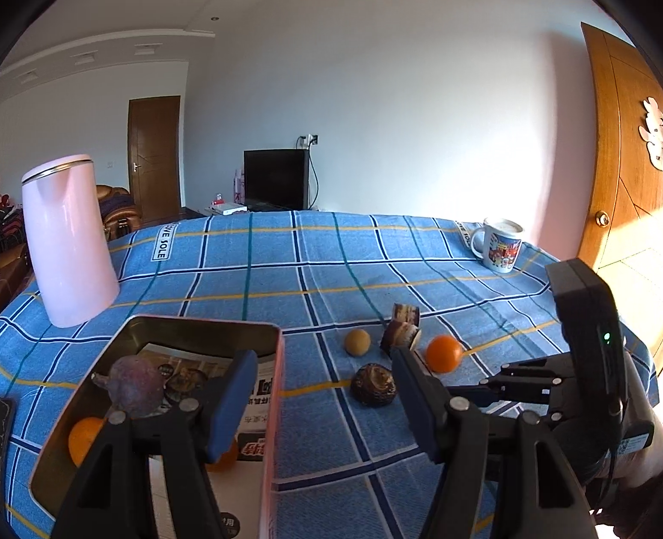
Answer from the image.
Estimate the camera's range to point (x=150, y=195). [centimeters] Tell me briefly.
I'd estimate 331.8 centimeters.

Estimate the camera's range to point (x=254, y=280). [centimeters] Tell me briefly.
I'd estimate 36.0 centimeters.

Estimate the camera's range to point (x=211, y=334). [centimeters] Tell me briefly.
I'd estimate 20.4 centimeters.

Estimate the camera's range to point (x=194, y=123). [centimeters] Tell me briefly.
I'd estimate 296.0 centimeters.

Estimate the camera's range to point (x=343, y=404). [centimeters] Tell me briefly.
I'd estimate 18.4 centimeters.

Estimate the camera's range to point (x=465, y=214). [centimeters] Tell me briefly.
I'd estimate 115.5 centimeters.

